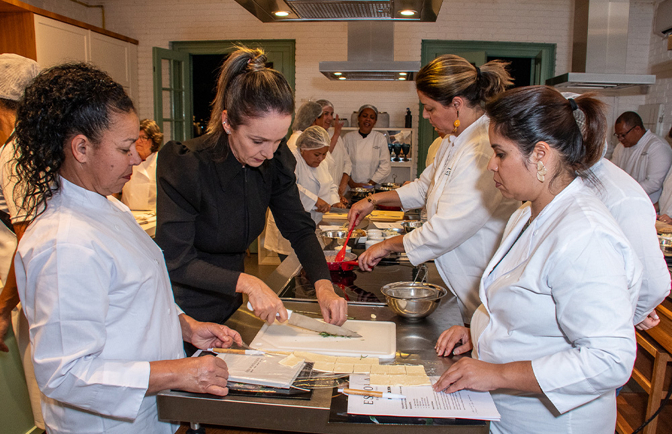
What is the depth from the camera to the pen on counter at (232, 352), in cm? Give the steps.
Edges: (206, 350), (265, 352)
True span across the line of sight ≈ 16.1 cm
Apparent span = sqrt((265 - 206)^2 + (352 - 350)^2) = 59 px
Focal length ≈ 500 px
Depth = focal length * true span / apparent span = 500 * 16.1 / 59 = 136.4 cm
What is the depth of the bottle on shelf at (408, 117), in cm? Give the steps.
Edges: (408, 107), (408, 128)
True span across the line of sight ≈ 27.5 cm
Apparent span = 128 - 107 = 21 px
Depth = focal length * true span / apparent span = 500 * 27.5 / 21 = 654.8 cm
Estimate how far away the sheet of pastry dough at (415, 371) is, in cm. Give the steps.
Edges: (405, 370), (425, 370)
True span across the line of sight ≈ 5.0 cm
Apparent span = 425 - 405 = 20 px
Depth = focal length * true span / apparent span = 500 * 5.0 / 20 = 125.0 cm
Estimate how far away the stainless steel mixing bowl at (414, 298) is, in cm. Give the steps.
Edges: (381, 291), (446, 291)
True span across the line of sight ≈ 21.8 cm
Apparent span = 446 - 381 = 65 px
Depth = focal length * true span / apparent span = 500 * 21.8 / 65 = 167.7 cm
